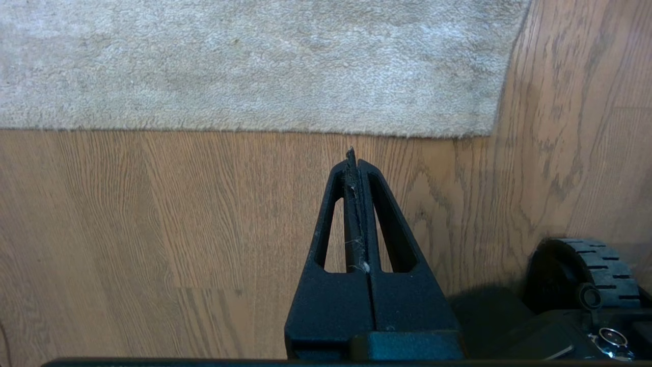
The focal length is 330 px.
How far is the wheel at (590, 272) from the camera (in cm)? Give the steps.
Actual size ≈ 13.8 cm
Endpoints: (527, 276), (630, 271)
Size in the image = sqrt((630 - 527)^2 + (276 - 271)^2) = 103 px
Distance = focal length * actual size / size in the image = 330 * 13.8 / 103 = 44.2 cm
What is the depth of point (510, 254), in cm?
52.9
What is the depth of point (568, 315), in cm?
35.0
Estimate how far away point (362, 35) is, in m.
0.393
